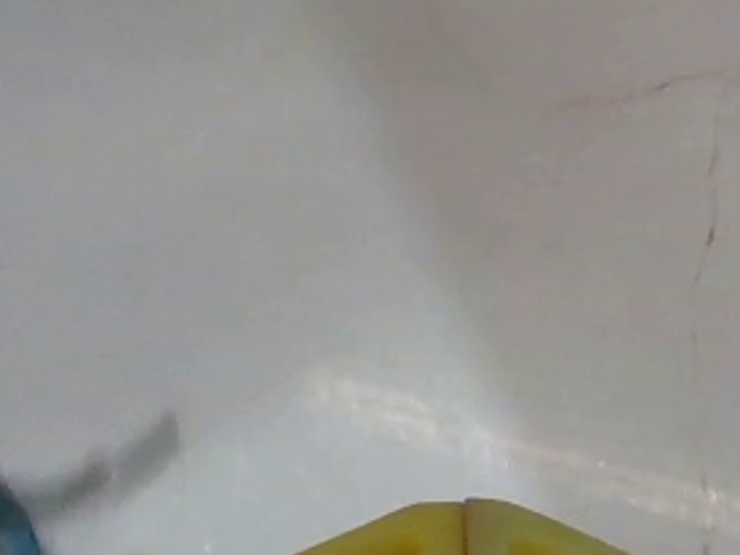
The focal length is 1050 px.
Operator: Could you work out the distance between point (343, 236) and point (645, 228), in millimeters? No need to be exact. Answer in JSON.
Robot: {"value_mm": 77}
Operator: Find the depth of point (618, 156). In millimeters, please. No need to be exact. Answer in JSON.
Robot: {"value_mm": 228}
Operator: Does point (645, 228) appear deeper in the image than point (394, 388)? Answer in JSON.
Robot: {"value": false}
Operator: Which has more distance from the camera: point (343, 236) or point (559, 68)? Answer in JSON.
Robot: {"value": "point (343, 236)"}
